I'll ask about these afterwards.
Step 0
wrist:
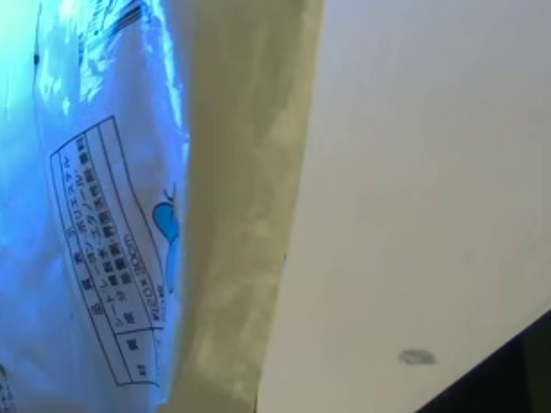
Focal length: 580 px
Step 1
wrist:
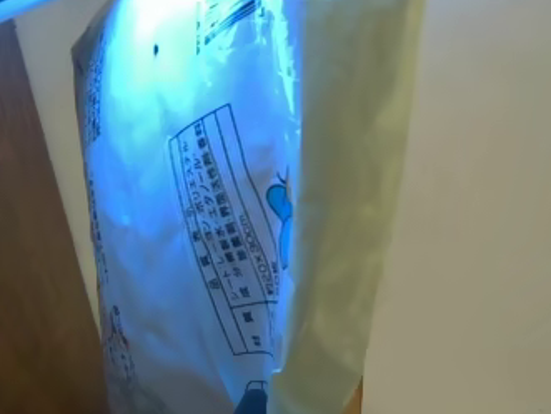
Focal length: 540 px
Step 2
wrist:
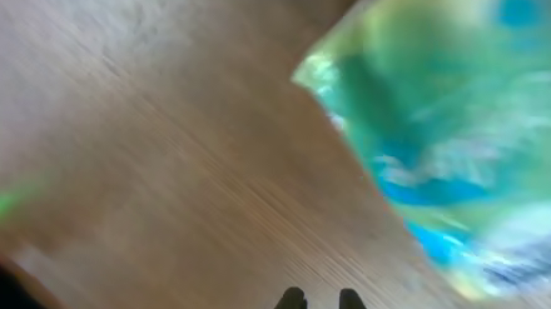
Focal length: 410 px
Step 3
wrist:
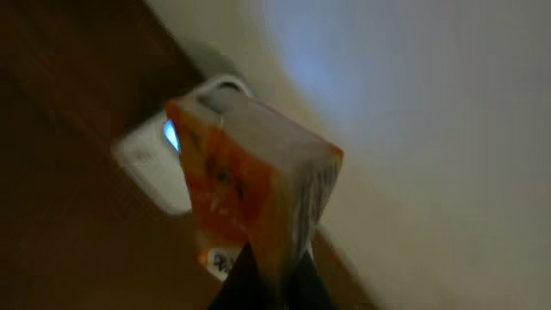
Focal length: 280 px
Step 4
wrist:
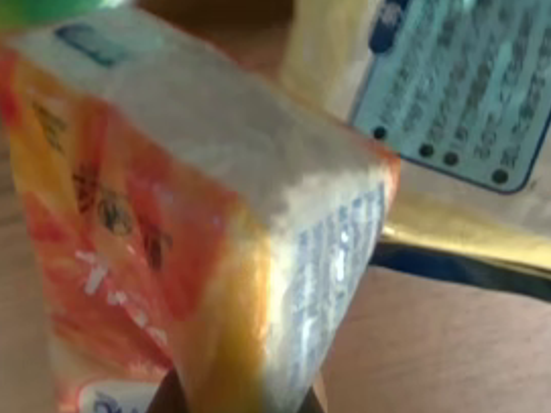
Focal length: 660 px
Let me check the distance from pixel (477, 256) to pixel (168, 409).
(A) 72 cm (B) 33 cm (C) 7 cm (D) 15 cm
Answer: (C)
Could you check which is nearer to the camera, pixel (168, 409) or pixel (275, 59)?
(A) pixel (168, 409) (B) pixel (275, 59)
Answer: (A)
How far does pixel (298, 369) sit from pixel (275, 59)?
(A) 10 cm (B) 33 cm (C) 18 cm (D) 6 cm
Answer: (A)
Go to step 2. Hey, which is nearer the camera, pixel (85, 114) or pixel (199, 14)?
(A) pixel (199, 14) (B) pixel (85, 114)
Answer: (A)
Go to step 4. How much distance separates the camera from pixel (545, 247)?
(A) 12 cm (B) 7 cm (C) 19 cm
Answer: (A)
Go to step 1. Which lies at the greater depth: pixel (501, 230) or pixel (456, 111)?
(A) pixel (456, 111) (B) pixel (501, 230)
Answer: (B)
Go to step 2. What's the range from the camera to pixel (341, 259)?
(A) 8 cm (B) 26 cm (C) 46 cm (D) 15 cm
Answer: (D)
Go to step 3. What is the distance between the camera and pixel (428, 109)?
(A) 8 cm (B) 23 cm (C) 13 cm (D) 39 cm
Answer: (B)
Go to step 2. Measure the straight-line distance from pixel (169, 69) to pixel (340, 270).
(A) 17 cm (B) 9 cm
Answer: (B)
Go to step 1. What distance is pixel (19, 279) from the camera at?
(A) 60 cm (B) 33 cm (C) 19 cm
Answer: (B)
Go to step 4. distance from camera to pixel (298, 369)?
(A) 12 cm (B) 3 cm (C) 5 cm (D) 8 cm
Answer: (D)
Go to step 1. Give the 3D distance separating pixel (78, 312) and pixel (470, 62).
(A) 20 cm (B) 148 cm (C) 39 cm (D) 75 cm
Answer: (C)
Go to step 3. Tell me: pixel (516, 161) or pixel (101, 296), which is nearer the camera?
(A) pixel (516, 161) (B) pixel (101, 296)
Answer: (A)
